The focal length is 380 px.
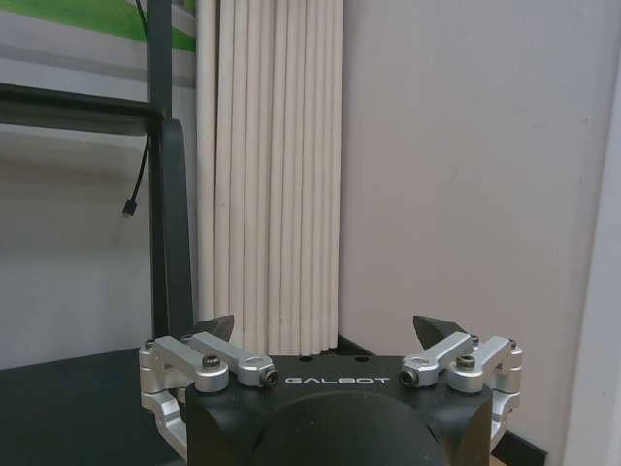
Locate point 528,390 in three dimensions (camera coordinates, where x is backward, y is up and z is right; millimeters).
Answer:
(-632, -260, 374)

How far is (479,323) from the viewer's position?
2.312 feet

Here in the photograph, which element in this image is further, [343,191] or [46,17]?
[343,191]

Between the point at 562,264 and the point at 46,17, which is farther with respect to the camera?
the point at 46,17

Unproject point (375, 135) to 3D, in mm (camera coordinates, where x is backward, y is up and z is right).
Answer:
(-907, 242, 165)

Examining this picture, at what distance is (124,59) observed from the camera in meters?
0.819

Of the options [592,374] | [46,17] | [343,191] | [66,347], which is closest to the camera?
[592,374]

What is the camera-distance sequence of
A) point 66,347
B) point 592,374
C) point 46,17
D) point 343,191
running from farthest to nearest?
1. point 343,191
2. point 66,347
3. point 46,17
4. point 592,374

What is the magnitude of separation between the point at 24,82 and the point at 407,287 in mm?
887

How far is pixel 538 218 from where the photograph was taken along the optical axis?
61.0cm

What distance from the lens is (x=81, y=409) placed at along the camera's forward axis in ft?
2.084

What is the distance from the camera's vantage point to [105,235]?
2.770ft

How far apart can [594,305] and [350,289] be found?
558 mm

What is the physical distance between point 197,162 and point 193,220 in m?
0.126

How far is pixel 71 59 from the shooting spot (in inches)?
30.27

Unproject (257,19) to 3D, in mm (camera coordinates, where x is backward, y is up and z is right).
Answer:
(-819, 471, -105)

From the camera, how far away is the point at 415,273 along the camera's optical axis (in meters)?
0.826

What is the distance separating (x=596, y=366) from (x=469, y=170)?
1.213 feet

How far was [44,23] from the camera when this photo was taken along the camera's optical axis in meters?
0.738

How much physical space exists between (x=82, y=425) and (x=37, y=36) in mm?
725

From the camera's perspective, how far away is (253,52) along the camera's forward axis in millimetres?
823

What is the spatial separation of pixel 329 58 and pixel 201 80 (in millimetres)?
326
